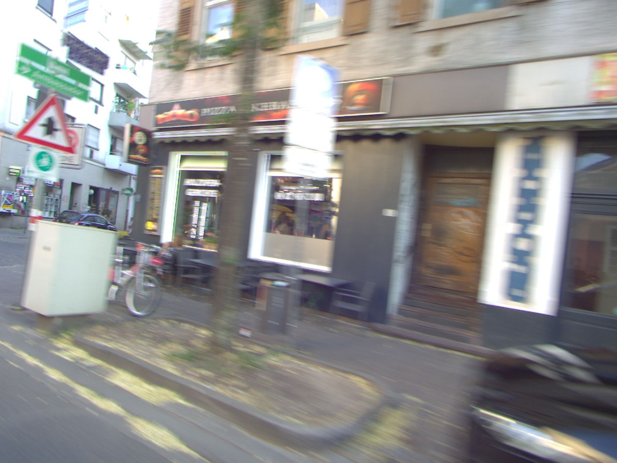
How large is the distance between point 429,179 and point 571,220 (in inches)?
96.0

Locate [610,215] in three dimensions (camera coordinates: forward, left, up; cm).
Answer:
(550, -423, 22)

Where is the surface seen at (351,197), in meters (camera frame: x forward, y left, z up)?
(6.95, -0.78, 0.59)

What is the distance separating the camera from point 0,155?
18.1 metres

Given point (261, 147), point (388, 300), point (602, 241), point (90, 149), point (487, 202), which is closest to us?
point (388, 300)

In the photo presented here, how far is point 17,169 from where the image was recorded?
1846 centimetres

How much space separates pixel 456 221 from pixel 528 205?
1.56 meters

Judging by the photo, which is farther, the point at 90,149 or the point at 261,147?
the point at 90,149

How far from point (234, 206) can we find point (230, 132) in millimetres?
724

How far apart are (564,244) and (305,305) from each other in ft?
14.1

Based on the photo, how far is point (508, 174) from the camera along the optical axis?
5.87 metres

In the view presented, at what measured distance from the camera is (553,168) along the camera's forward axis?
5.57m

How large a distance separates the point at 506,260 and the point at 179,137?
23.8ft

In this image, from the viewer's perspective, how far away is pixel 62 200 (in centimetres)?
2228

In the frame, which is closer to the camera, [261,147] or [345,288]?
[345,288]

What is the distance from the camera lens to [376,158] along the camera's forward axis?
22.3 feet

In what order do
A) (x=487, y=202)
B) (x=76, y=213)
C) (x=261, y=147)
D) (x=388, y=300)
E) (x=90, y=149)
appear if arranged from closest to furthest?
1. (x=388, y=300)
2. (x=487, y=202)
3. (x=261, y=147)
4. (x=76, y=213)
5. (x=90, y=149)

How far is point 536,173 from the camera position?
5.67m

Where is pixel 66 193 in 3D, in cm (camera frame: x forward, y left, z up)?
(2256, 1464, 220)

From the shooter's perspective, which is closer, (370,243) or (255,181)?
(370,243)

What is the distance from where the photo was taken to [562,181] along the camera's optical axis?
218 inches

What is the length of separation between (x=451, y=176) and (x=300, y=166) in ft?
12.4

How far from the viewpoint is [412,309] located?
6.70 meters
